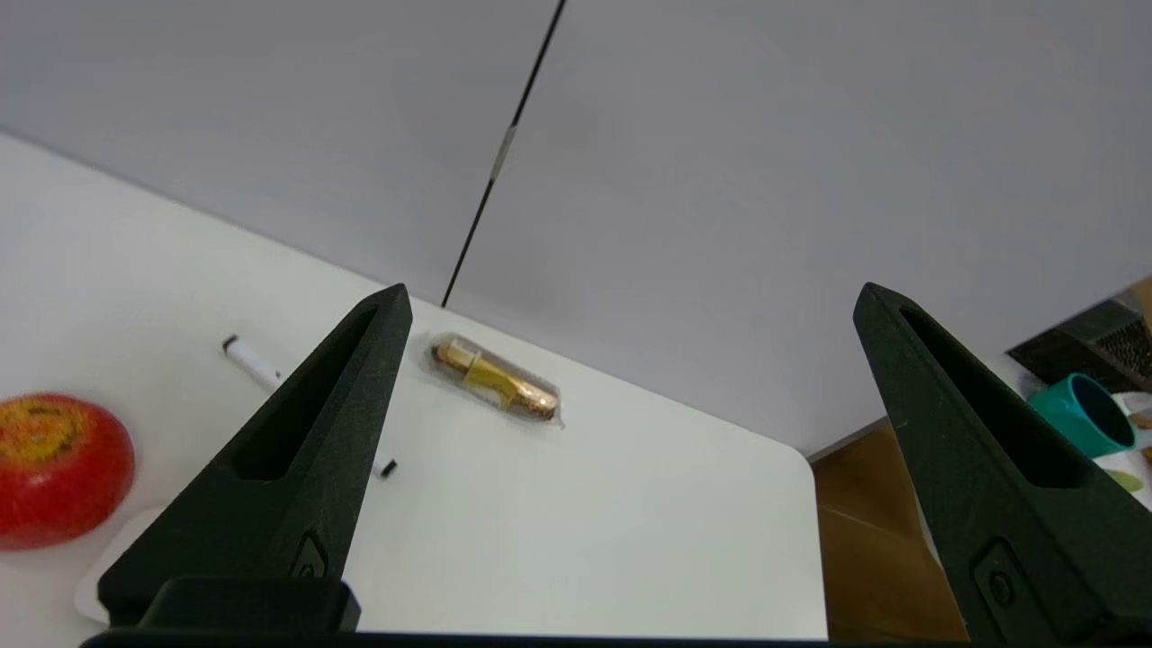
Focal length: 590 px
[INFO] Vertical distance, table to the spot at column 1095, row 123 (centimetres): 37.6
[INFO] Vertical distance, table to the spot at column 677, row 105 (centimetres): 27.7
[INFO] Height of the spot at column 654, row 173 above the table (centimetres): 23.0
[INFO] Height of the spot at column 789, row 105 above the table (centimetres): 30.8
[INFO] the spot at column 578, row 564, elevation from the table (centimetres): 0.0
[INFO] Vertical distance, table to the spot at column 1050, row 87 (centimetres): 37.9
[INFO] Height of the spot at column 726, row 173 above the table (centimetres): 25.3
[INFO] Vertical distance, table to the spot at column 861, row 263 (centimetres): 23.8
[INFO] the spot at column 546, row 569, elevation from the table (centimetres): 0.0
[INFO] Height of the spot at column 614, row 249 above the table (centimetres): 15.5
